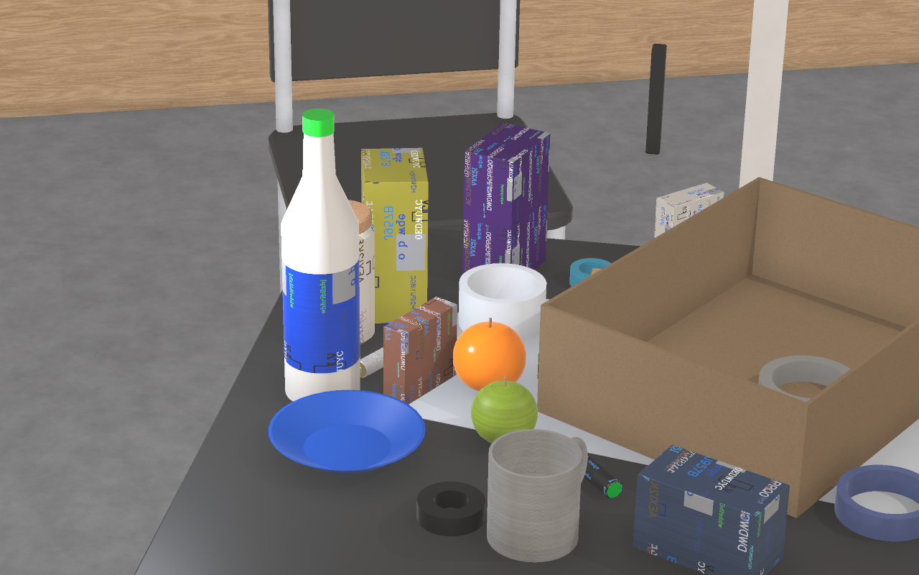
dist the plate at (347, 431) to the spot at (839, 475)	0.48 m
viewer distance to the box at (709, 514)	1.89 m
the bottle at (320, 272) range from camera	2.10 m
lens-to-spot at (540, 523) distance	1.91 m
